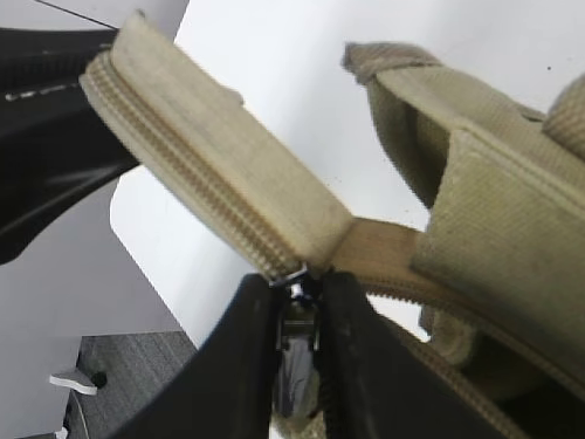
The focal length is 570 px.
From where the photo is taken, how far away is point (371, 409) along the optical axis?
7.3 centimetres

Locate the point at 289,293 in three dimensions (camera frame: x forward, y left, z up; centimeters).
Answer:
(10.9, 0.1, -1.4)

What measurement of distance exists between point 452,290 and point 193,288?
1.573 feet

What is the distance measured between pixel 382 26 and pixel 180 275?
32.1 centimetres

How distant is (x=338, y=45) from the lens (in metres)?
0.458

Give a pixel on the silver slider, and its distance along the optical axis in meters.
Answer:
[298,335], 0.105 meters

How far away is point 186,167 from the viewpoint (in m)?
0.112

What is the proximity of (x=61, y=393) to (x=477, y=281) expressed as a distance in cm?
238.2

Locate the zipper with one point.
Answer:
(212,183)

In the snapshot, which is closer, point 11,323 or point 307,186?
point 307,186

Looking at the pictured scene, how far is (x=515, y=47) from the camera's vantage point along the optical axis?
0.350m

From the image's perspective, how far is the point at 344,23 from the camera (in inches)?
17.88

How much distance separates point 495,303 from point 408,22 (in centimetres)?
33.7

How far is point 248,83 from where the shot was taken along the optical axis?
0.539 m

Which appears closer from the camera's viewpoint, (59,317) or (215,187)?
(215,187)

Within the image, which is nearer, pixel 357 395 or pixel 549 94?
pixel 357 395

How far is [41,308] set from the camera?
1.028 metres

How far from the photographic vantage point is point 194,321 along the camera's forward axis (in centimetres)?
57.2

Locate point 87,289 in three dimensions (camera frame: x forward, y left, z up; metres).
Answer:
(1.045, 0.367, -0.125)
